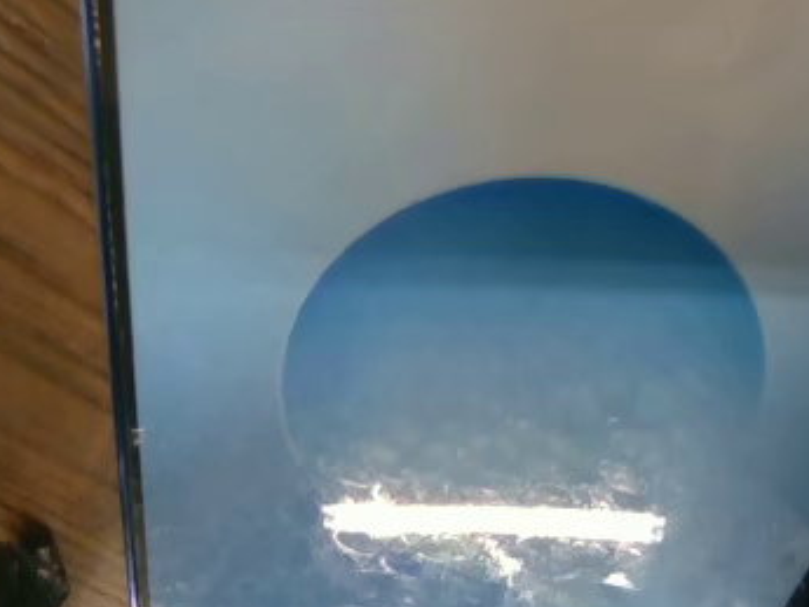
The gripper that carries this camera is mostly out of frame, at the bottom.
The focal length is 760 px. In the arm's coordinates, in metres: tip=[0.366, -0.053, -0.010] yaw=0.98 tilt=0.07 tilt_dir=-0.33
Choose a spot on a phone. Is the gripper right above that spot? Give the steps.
Phone: pixel (589, 183)
Where the gripper would land: (414, 596)
Gap right in the picture ≈ 0.015 m
Gap up in the picture ≈ 0.055 m
Picture right, in the arm's axes = (cos(yaw), sin(yaw)) = (cos(0.98), sin(0.98)) = (0.557, 0.830)
Picture up, in the arm's axes = (-sin(yaw), cos(yaw)) = (-0.830, 0.557)
Move = gap right × picture right + gap up × picture up = 0.015 × (0.557, 0.830) + 0.055 × (-0.830, 0.557) = (-0.037, 0.043) m
Goal = tip + move = (0.366, -0.053) + (-0.037, 0.043) = (0.329, -0.010) m
Length of the move = √((-0.037)² + 0.043²) = 0.057 m
Lined up (within 0.02 m)? 0.057 ≥ 0.02, so no
